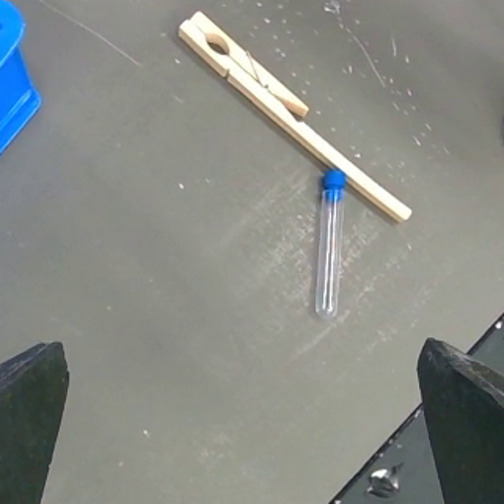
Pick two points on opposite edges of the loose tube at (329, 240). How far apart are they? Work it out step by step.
Actual span ≈ 8.9 cm
Opposite edges: (325, 318), (334, 169)
Apparent span = √((334 − 325)² + (318 − 169)²) = 149 px
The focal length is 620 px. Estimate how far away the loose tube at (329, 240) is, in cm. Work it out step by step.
Depth = focal length × actual span / apparent span = 620 × 8.9 / 149 = 37.0 cm
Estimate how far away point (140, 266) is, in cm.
35.2
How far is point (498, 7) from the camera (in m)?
0.412
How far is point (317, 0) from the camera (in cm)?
39.3
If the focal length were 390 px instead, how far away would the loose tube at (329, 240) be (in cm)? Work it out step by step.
Depth = focal length × actual span / apparent span = 390 × 8.9 / 149 = 23.3 cm
